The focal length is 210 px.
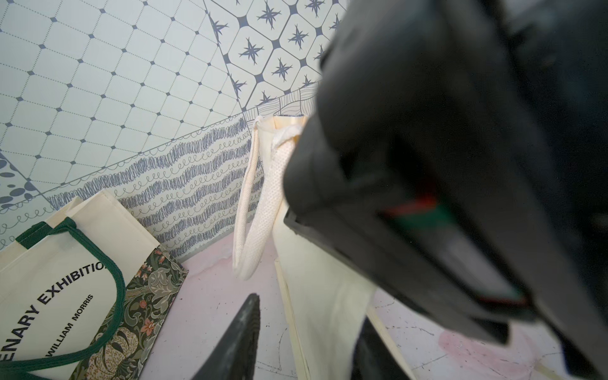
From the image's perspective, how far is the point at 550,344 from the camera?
275 mm

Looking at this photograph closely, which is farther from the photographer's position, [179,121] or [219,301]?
[179,121]

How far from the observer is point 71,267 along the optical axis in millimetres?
327

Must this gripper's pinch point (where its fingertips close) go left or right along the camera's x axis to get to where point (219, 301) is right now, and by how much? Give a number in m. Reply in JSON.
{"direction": "left", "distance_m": 0.163}

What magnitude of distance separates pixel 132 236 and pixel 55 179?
0.168m

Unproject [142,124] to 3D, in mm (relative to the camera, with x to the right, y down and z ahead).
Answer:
(-323, -115, 440)

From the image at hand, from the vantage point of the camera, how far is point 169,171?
0.494 metres

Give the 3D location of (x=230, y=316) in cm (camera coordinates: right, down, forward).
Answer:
(-13.0, 23.3, 40.2)

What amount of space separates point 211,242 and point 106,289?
254mm

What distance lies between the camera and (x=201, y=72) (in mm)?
465

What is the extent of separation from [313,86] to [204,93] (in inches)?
11.81

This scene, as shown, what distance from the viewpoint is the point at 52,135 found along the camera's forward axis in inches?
14.85

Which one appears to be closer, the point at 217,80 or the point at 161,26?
the point at 161,26

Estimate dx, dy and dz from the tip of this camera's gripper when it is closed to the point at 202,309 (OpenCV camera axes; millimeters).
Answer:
(-194, 184, 331)

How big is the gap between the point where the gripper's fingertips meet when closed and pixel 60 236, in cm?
42.1

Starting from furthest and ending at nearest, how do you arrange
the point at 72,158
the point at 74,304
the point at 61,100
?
the point at 72,158 > the point at 61,100 > the point at 74,304

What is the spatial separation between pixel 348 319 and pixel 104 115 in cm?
53.7

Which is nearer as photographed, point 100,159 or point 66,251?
point 66,251

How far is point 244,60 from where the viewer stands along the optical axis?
502 mm

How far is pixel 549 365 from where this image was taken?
0.855 ft

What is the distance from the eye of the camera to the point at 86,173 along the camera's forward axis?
41.8 centimetres

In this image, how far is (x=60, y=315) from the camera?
300 mm

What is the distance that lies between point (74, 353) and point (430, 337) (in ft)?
1.597

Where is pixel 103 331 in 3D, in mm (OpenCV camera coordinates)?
(-312, 218, 339)

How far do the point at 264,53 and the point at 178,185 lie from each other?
0.364 meters

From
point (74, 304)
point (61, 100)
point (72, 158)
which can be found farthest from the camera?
point (72, 158)

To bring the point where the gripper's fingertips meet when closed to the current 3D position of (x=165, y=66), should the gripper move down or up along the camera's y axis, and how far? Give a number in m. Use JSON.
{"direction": "up", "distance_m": 0.273}
